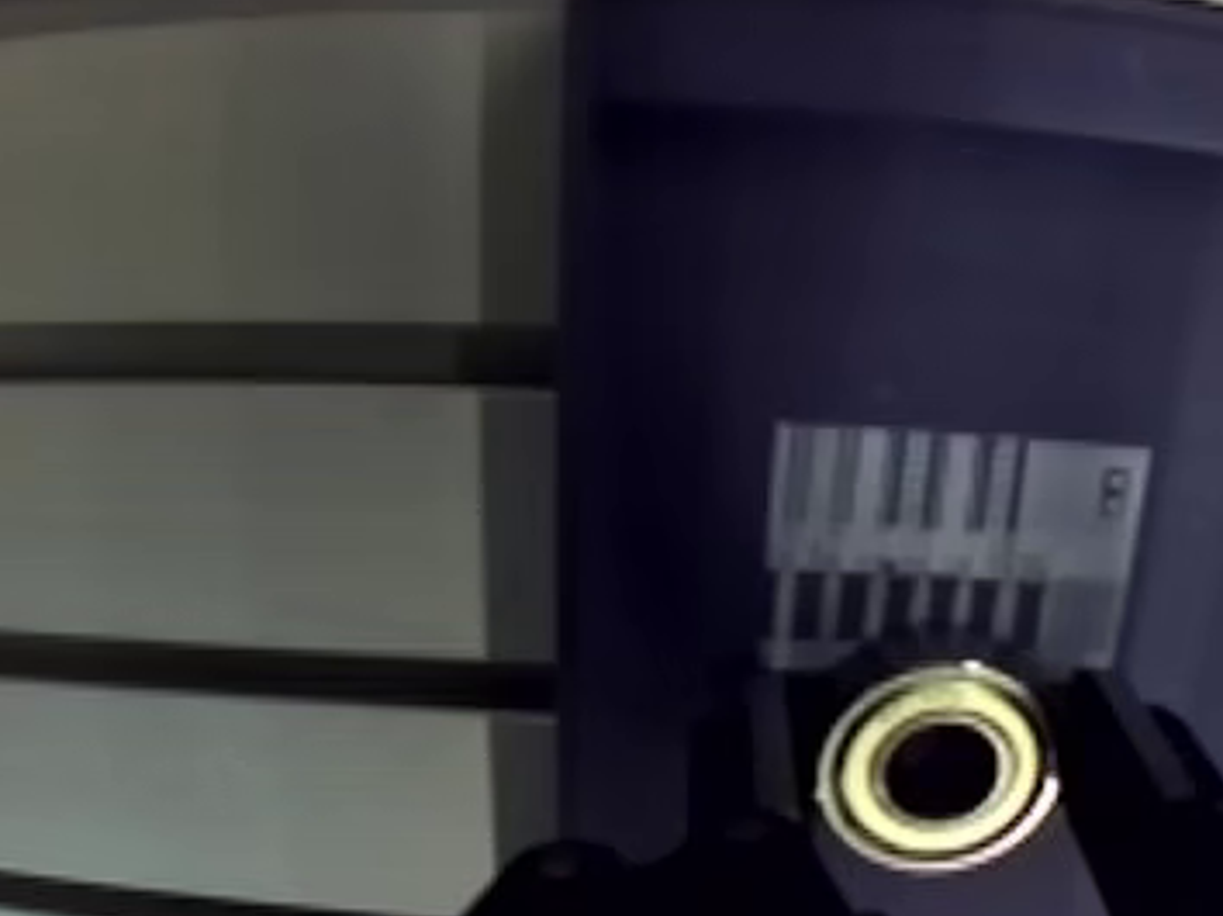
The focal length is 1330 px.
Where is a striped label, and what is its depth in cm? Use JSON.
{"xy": [958, 534], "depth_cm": 17.4}
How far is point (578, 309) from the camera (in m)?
0.136
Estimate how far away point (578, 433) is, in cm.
14.3
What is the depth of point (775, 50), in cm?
12.7
